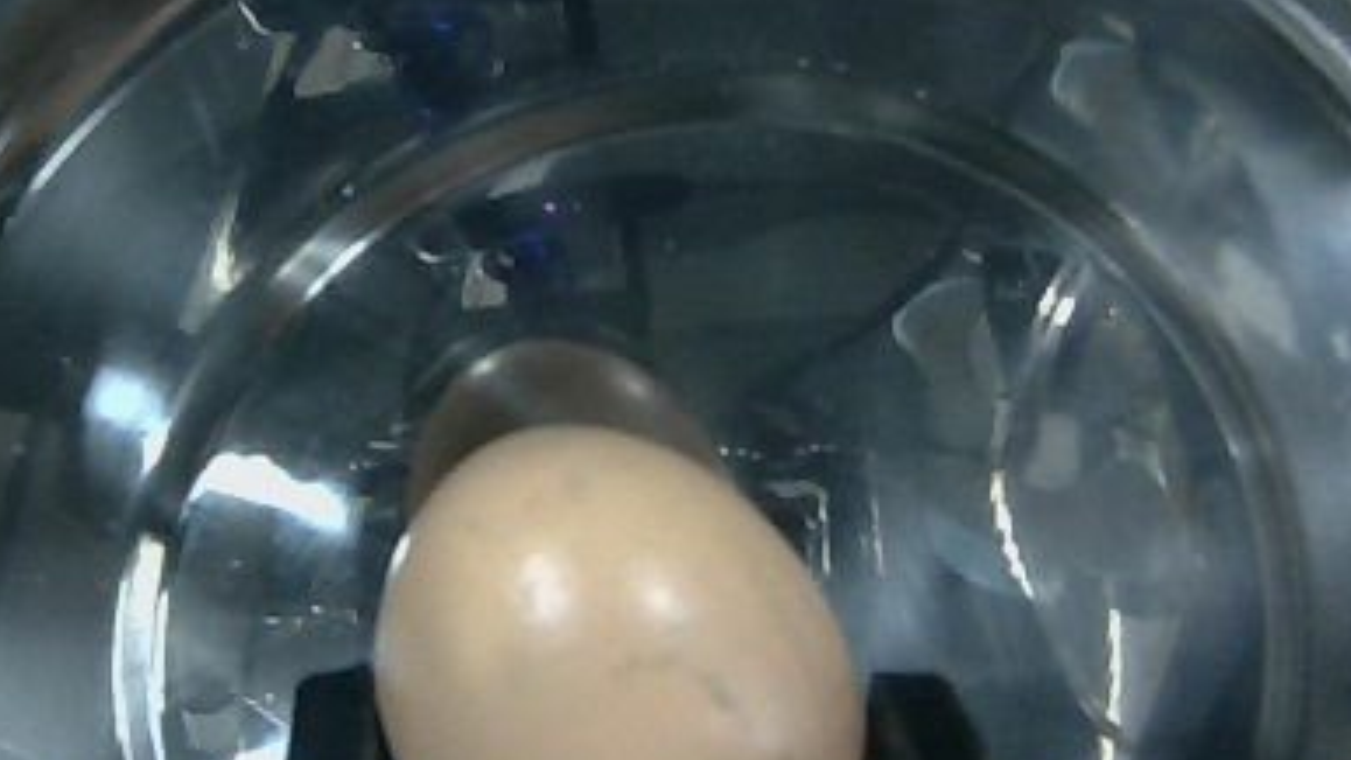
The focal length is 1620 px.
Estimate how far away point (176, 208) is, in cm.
16.8
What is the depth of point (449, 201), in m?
0.180
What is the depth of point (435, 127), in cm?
17.6
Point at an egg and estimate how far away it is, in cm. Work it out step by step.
Location: (621, 716)
Opposite edges: (383, 728), (862, 728)
Span in the image = 862 - 383 = 479 px
Actual span ~ 4.3 cm
Distance from the camera = focal length * actual span / span in the image = 1620 * 4.3 / 479 = 14.5 cm
